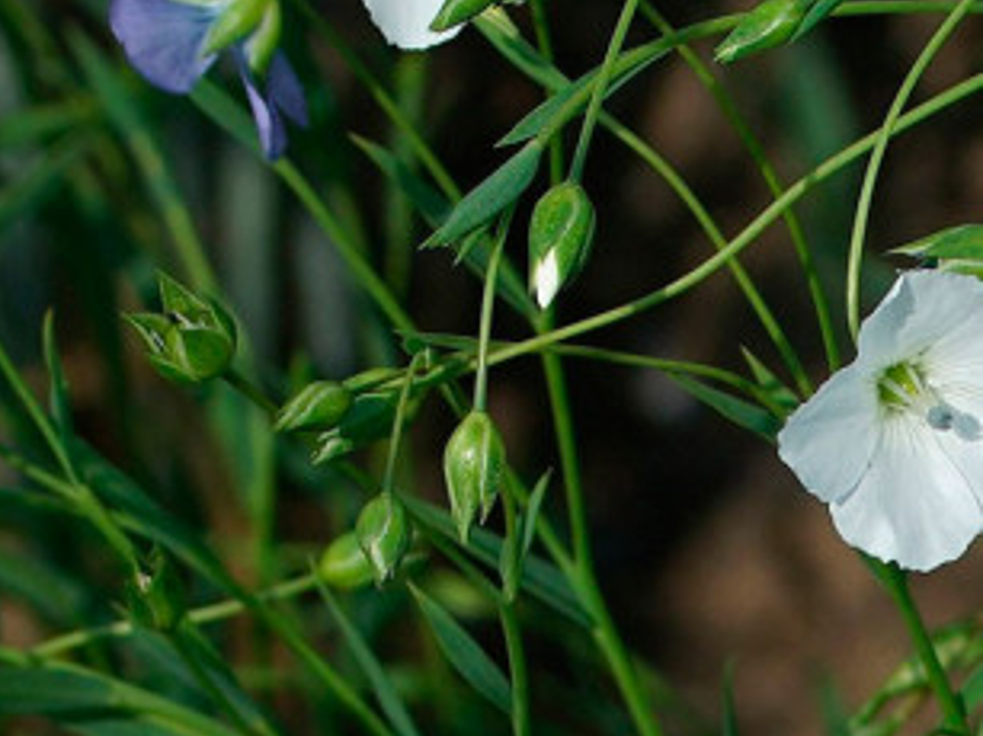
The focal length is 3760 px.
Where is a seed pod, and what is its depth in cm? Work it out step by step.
Location: (472, 472)
Edge pixels: (462, 542), (478, 411)
Span in pixels = √((478 - 462)² + (542 - 411)²) = 132 px
Real span ≈ 1.0 cm
Distance = focal length × real span / span in pixels = 3760 × 1.0 / 132 = 28.5 cm
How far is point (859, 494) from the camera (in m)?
0.29
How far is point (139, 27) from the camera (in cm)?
31.5
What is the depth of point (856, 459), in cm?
28.8
